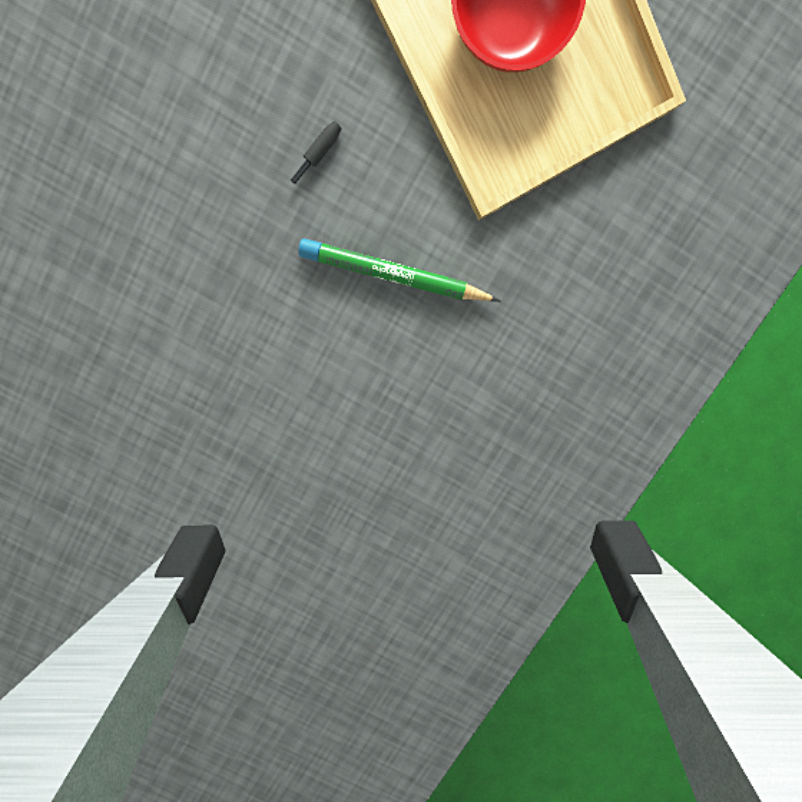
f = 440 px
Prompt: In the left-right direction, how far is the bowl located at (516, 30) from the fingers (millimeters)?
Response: 70 mm to the right

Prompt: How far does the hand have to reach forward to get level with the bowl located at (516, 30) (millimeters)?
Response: 296 mm

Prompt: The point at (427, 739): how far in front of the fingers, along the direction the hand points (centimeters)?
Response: 9.8 cm

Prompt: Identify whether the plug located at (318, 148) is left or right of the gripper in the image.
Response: left

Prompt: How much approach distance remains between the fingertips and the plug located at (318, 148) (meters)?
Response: 0.264 m

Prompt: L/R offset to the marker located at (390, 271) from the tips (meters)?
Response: 0.013 m to the left

